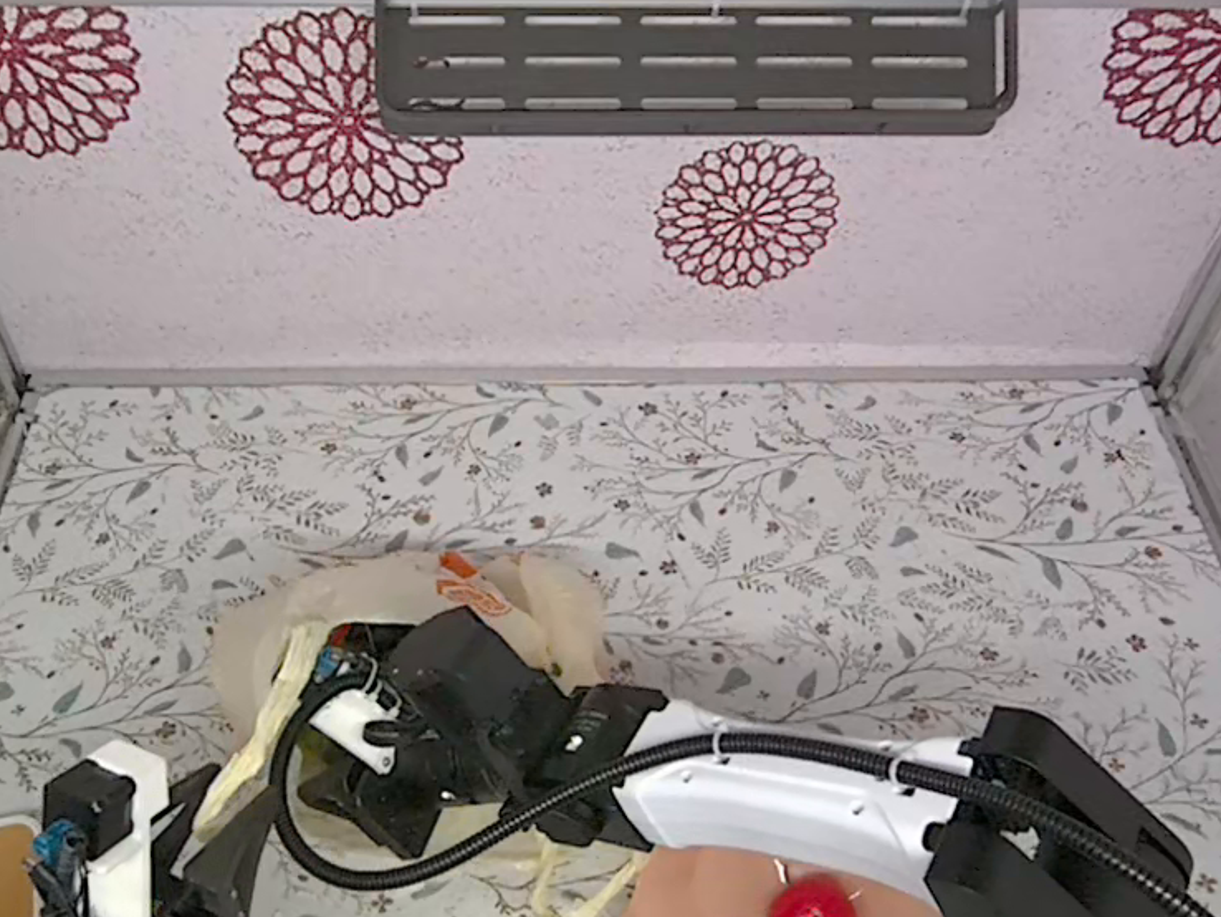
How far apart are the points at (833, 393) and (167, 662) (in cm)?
68.2
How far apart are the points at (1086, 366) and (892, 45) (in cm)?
47.8
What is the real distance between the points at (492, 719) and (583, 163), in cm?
60.4
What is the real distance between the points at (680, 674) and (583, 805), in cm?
38.9
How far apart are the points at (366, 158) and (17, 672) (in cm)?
53.2
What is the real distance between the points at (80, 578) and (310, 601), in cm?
38.6
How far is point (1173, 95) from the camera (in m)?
1.053
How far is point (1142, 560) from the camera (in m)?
1.105
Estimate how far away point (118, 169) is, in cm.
108.8
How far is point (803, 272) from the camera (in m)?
1.202
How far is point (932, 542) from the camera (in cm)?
111.2
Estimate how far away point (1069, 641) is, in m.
1.046
